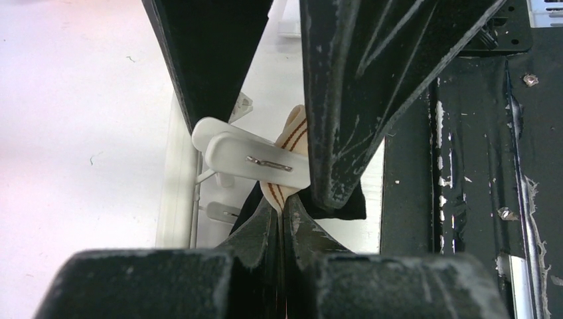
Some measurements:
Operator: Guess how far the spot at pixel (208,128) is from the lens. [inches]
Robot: 4.2 inches.
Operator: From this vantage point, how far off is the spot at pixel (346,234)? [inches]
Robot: 9.6 inches.
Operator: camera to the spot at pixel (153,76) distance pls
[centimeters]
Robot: 33.9 centimeters.
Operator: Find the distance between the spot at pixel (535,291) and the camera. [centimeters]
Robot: 20.5 centimeters.
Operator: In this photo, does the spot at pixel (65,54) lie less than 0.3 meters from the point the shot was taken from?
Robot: No.
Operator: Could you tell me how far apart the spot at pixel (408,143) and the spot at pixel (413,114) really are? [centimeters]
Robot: 3.2 centimeters.
